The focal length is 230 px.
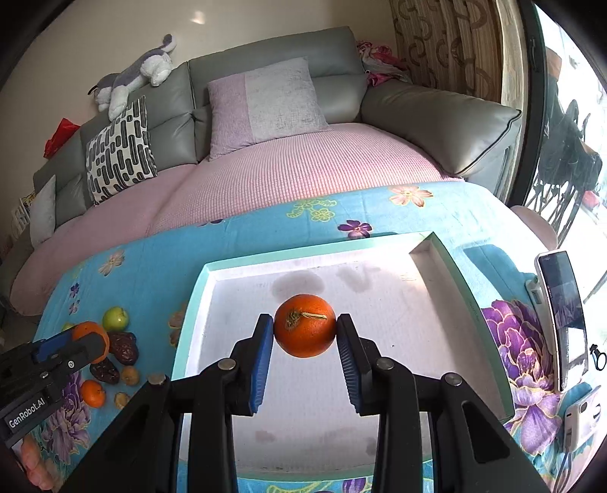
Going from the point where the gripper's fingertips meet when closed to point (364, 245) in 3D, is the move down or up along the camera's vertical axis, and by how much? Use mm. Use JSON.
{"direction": "up", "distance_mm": 55}

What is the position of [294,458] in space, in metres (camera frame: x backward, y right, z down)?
(-0.139, -0.006, 0.162)

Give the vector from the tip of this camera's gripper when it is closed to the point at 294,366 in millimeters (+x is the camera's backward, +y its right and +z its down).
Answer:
(-71, -8, 62)

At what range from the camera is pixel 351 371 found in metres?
0.082

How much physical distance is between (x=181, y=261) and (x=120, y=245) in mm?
252

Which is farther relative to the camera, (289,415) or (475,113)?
(475,113)

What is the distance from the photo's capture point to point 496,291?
0.201 meters

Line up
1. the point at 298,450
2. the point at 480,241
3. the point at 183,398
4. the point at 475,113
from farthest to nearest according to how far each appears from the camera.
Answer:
1. the point at 475,113
2. the point at 480,241
3. the point at 298,450
4. the point at 183,398

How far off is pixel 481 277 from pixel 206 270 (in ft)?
1.120

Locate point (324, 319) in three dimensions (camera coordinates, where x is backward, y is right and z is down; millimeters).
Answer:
(-117, 11, 30)

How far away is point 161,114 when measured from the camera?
29.84 inches

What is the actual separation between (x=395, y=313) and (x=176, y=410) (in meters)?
0.211

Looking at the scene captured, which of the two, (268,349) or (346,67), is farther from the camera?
(346,67)

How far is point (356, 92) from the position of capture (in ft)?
2.455

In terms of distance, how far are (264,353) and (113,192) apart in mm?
1029

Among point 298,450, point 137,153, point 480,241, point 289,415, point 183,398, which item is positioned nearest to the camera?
point 183,398

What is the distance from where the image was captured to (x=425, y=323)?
204mm

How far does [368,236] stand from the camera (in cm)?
30.6

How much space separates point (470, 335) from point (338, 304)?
0.145 metres

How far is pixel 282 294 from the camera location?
0.861 ft

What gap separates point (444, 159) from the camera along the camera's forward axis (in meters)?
0.427

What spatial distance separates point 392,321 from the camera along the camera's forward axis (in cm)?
21.4

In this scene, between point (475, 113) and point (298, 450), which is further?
point (475, 113)

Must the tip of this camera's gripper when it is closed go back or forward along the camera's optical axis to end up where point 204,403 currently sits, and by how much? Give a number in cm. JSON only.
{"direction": "back", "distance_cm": 7.4}

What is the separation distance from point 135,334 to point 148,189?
63.2cm

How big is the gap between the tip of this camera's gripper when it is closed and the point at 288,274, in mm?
155

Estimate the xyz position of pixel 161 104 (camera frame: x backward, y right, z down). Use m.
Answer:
(-0.738, -0.648, -0.716)
